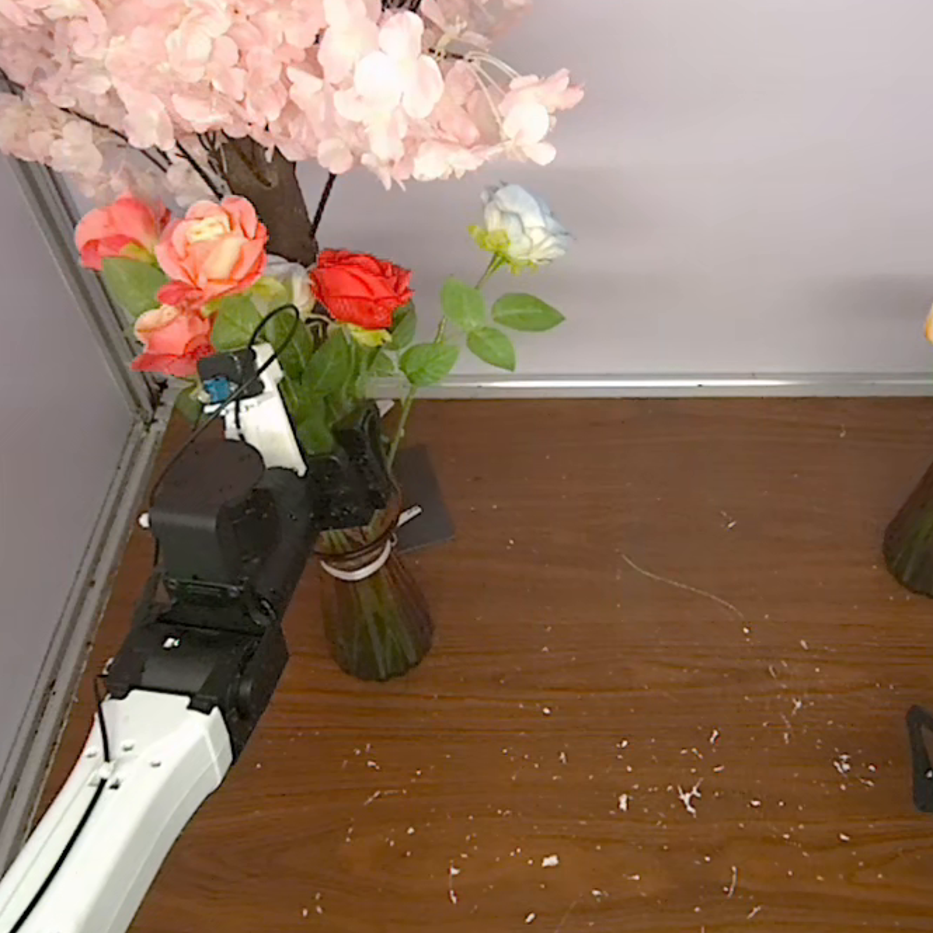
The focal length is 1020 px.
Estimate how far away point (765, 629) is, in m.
1.02
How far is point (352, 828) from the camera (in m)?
0.90
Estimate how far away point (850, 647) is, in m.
1.00
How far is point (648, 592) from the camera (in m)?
1.05
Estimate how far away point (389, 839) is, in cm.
88.8
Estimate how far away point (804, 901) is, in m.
0.85
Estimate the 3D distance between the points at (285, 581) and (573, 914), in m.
0.40
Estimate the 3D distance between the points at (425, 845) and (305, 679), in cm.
20.7
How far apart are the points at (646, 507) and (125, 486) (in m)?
0.62
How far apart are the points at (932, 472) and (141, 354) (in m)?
0.70
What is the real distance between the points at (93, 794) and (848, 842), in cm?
63.3
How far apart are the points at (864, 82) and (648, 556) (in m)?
0.76
